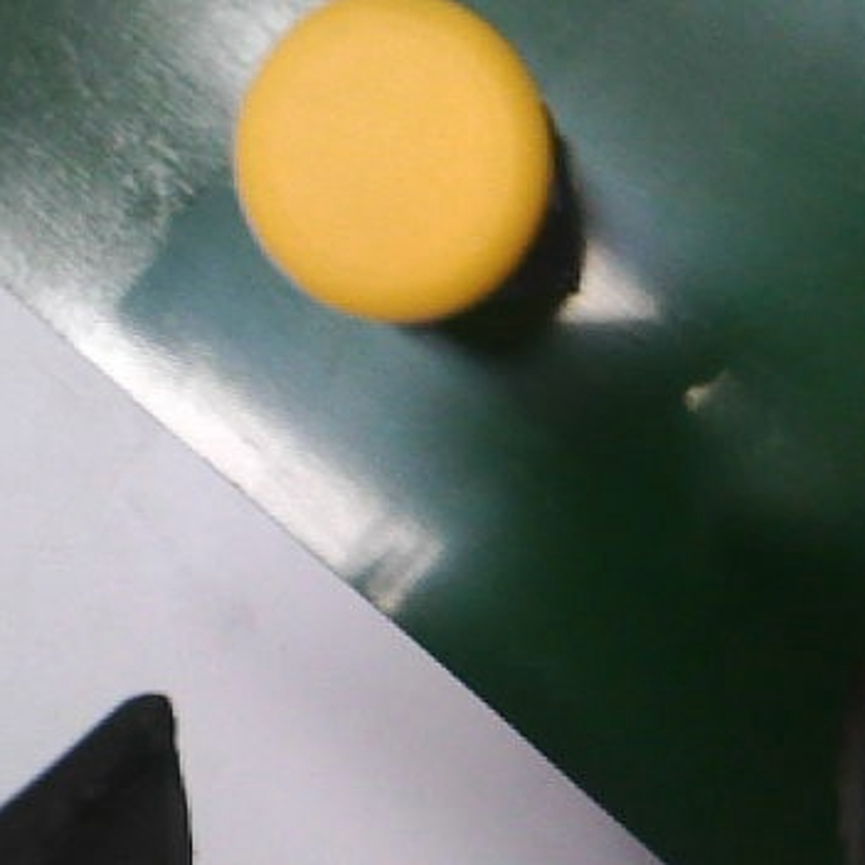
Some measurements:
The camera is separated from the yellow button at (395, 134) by 11.9 cm.
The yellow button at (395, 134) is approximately 3.2 cm in width.
